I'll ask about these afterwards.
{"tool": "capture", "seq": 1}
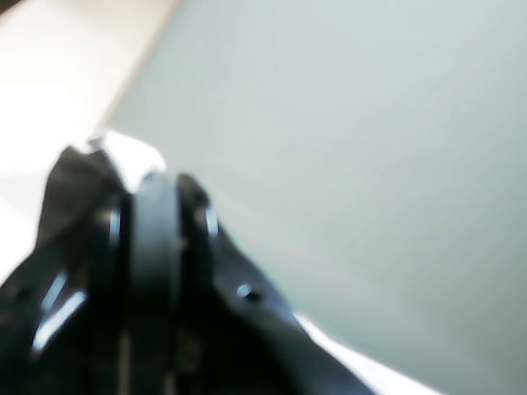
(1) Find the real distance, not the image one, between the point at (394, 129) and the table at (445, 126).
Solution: approximately 4.3 centimetres
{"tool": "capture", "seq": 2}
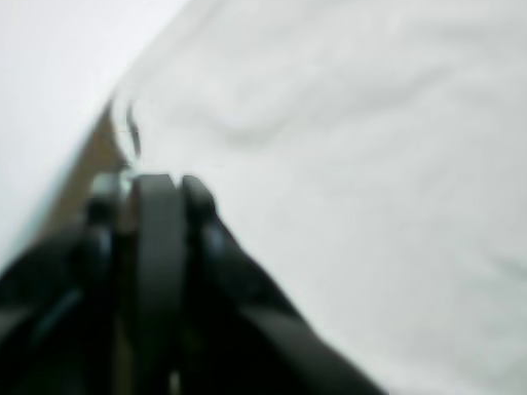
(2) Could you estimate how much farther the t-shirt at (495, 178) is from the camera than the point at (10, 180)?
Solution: approximately 8.6 centimetres
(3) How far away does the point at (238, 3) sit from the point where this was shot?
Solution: approximately 25.6 centimetres
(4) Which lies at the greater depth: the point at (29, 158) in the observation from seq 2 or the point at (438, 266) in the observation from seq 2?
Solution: the point at (438, 266) in the observation from seq 2
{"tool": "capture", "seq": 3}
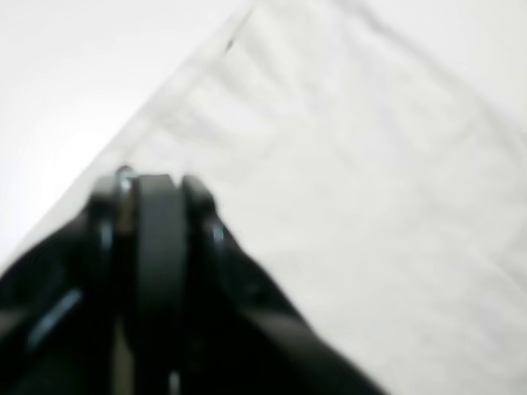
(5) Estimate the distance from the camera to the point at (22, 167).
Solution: approximately 25.8 centimetres
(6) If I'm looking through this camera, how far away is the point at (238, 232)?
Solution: approximately 30.9 centimetres
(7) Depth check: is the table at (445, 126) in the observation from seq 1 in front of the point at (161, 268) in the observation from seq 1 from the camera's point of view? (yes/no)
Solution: no
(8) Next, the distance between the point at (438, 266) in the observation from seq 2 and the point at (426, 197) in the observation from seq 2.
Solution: approximately 3.0 centimetres
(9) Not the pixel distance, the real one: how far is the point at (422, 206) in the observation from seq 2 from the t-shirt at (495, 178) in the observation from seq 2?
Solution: approximately 4.2 centimetres
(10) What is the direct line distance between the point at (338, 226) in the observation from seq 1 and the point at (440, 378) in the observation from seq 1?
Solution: approximately 24.9 centimetres
